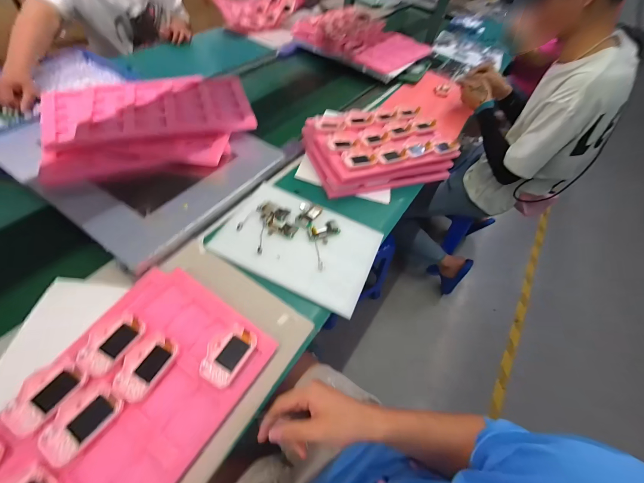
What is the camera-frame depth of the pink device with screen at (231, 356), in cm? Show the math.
Edges: (244, 328), (208, 382)
True size across the view: about 9.9 cm
Size in the image = sqrt((244 - 208)^2 + (382 - 328)^2) = 65 px
Focal length: about 270 px
Distance from the camera = focal length * true size / size in the image = 270 * 9.9 / 65 = 41.1 cm
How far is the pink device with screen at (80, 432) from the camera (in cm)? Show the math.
Edges: (43, 457), (110, 391)
True size across the view: about 11.9 cm
Size in the image = sqrt((110 - 43)^2 + (457 - 391)^2) = 94 px
Distance from the camera = focal length * true size / size in the image = 270 * 11.9 / 94 = 34.2 cm
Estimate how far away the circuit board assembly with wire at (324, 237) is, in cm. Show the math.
Edges: (333, 220), (320, 270)
True size across the view: about 11.1 cm
Size in the image = sqrt((333 - 320)^2 + (270 - 220)^2) = 52 px
Distance from the camera = focal length * true size / size in the image = 270 * 11.1 / 52 = 57.6 cm
